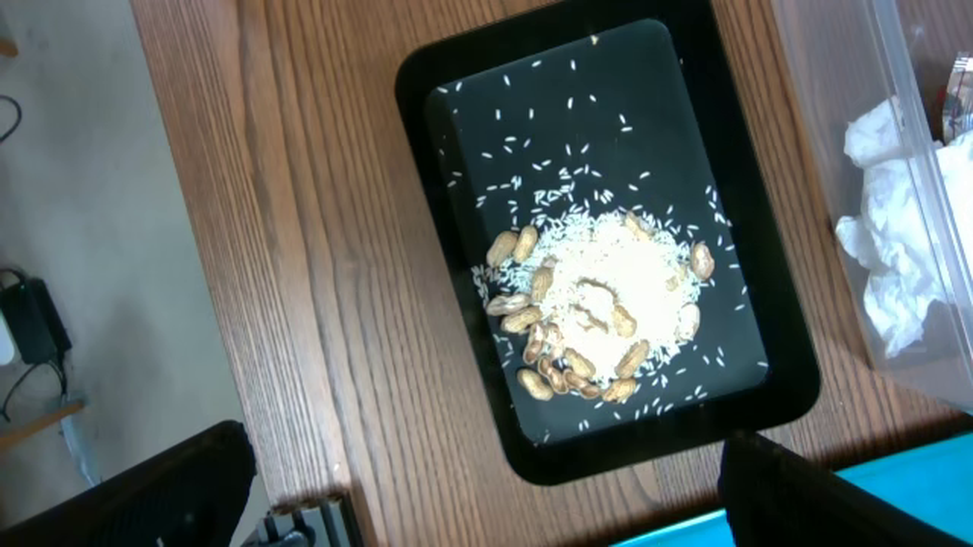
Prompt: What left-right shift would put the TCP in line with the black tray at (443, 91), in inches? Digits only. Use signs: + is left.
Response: +1.2

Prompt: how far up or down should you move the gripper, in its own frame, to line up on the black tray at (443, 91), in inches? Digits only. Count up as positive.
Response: +1.5

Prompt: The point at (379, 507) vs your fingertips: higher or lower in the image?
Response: lower

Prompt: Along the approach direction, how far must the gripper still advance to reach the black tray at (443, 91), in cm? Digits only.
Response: 27.5

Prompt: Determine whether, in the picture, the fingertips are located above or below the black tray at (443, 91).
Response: below

